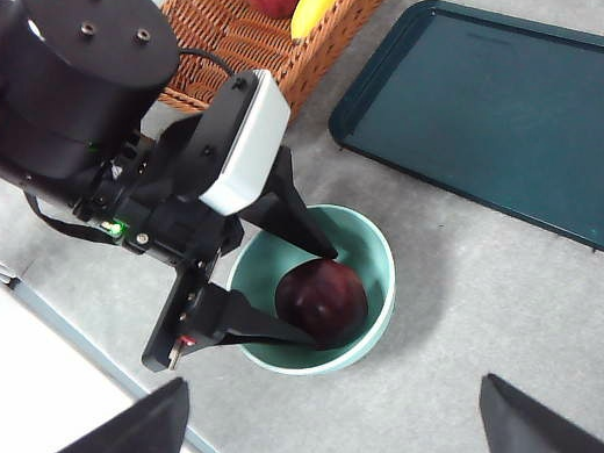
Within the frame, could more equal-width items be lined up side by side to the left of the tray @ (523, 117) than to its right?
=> yes
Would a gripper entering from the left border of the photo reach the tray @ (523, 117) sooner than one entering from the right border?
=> no
